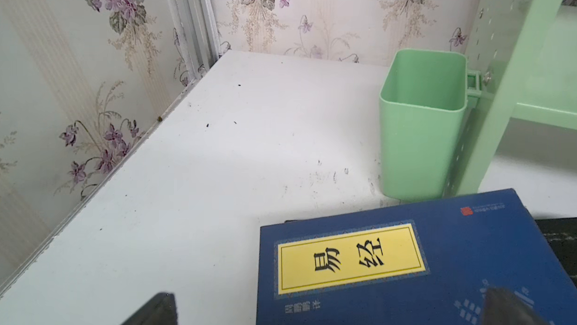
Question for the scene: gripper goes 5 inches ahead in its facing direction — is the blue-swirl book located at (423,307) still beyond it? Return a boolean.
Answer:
false
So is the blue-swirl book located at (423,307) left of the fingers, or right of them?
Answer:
right
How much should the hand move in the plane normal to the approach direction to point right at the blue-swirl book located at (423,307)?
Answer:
2.1 inches right / 3.3 inches down
